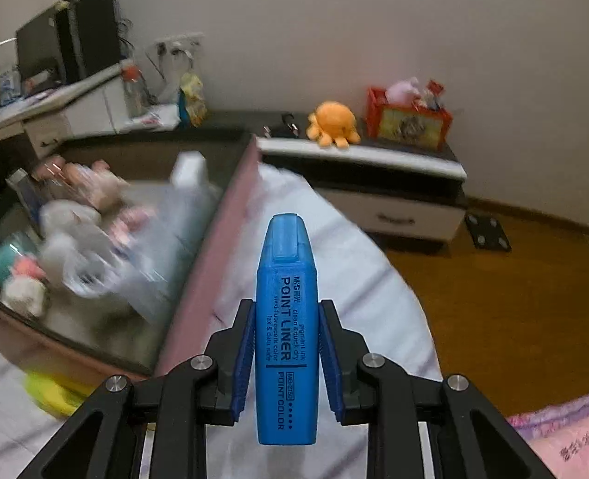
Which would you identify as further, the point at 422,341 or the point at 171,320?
the point at 422,341

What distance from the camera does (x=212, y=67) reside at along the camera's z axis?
1072 mm

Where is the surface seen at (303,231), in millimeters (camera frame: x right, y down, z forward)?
(4, -4, 132)

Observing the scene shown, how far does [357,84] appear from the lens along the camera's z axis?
42.59 inches

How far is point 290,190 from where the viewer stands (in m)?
0.28

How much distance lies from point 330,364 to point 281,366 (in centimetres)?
2.1

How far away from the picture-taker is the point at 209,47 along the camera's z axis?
1004mm

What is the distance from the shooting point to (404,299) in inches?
7.86

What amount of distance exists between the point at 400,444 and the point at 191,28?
1390 millimetres

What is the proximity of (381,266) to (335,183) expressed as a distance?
0.83m

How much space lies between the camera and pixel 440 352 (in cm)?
85.4

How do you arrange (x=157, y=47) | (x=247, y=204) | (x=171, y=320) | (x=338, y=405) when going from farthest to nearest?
1. (x=157, y=47)
2. (x=247, y=204)
3. (x=171, y=320)
4. (x=338, y=405)

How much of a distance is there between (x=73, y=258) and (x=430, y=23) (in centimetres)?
132.8

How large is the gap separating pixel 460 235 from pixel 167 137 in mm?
1382

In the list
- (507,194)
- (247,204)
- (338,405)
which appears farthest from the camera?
(507,194)

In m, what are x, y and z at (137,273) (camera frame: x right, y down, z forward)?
(-0.083, 0.018, 0.135)

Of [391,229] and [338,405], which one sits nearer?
[338,405]

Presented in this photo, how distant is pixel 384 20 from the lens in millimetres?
858

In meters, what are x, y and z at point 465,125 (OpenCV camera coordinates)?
(0.830, -0.546, 1.124)

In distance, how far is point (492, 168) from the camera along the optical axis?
1246 mm

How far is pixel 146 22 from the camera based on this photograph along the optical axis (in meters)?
0.89

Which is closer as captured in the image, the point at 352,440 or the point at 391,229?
the point at 352,440

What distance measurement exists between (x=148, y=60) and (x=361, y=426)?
1500mm
